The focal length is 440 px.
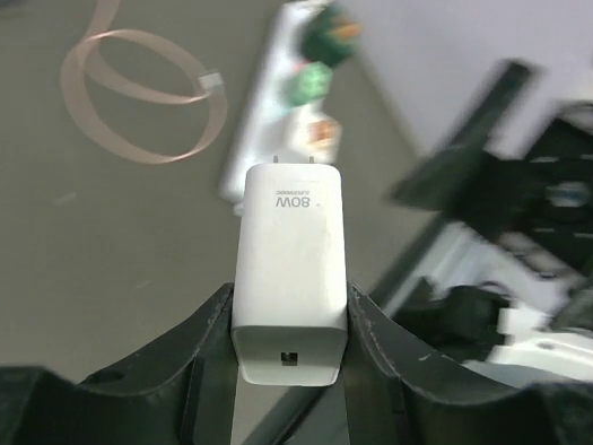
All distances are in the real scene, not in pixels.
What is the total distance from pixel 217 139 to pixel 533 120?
474mm

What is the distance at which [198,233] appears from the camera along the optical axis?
47.4cm

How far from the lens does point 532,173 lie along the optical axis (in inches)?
10.54

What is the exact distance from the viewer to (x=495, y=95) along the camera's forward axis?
0.262 meters

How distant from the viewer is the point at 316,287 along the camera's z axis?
118 millimetres

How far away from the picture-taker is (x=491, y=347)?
0.491m

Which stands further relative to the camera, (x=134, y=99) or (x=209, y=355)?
(x=134, y=99)

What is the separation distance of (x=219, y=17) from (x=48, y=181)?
30.4 cm

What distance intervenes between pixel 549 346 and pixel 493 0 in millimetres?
462

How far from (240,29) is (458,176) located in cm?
41.6

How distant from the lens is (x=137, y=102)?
1.531ft

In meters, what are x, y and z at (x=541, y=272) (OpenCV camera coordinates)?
(0.145, 0.030, 0.261)

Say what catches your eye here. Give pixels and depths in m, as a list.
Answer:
- white adapter (290, 246): 0.124 m

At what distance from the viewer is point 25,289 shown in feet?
1.195

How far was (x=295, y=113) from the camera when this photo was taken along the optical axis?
1.576 ft

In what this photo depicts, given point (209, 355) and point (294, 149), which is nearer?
point (209, 355)

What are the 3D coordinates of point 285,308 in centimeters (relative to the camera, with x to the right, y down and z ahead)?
(-0.3, 2.3, 11.5)

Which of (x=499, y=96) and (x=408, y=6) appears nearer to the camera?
(x=499, y=96)
